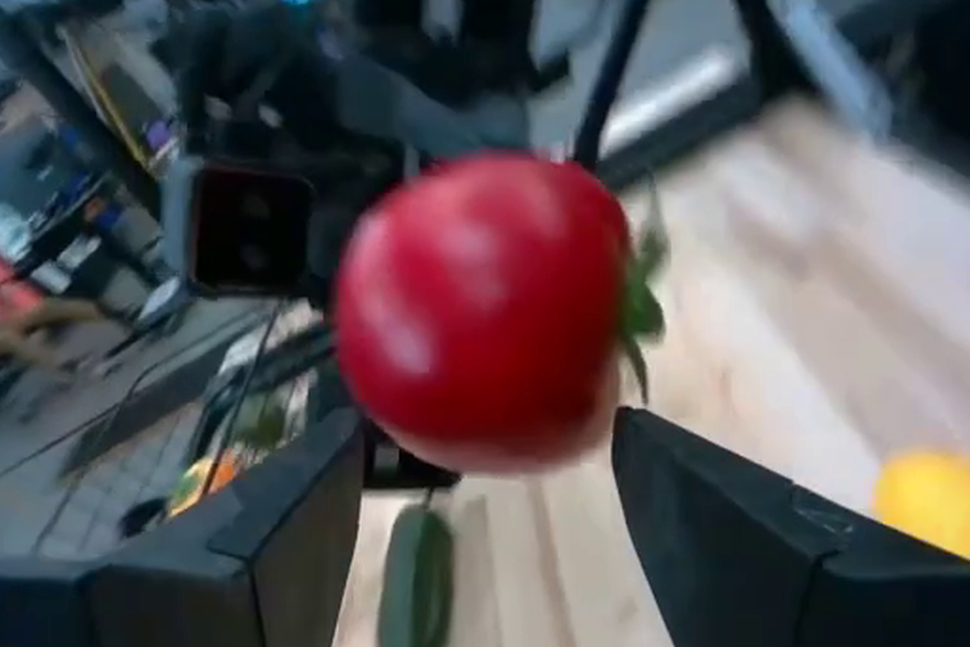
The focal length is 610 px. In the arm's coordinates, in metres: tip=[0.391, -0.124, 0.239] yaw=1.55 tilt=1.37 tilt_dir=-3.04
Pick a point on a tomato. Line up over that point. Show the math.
Tomato: at (486, 311)
Where the gripper would land: below the image
Offset right in the image ≈ 0.009 m
Offset up in the image ≈ 0.014 m
Image right, in the arm's axes = (cos(yaw), sin(yaw)) = (cos(1.55), sin(1.55)) = (0.021, 1.000)
Image up, in the arm's axes = (-sin(yaw), cos(yaw)) = (-1.000, 0.021)
Move = offset right × image right + offset up × image up = 0.009 × (0.021, 1.000) + 0.014 × (-1.000, 0.021) = (-0.014, 0.009) m
Target = tip + move = (0.391, -0.124) + (-0.014, 0.009) = (0.377, -0.115) m
Distance to move = √((-0.014)² + 0.009²) = 0.017 m
Lined up before the move (within 0.02 m)? 0.017 < 0.02, so yes
